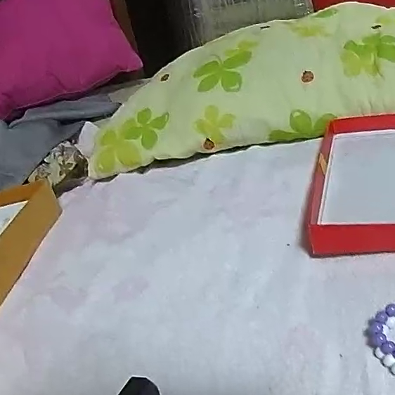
the point at (x=19, y=141) further from lens than the fluffy pale-pink towel at pixel (x=210, y=318) Yes
the point at (x=184, y=184) further from lens than the point at (x=195, y=255) Yes
the point at (x=171, y=322) further from lens than the point at (x=76, y=39) No
the point at (x=35, y=321) further from lens than the point at (x=86, y=259) No
Please determine how far apart the point at (x=76, y=39) and the point at (x=19, y=141) are. (Unit: inches) 10.3 inches
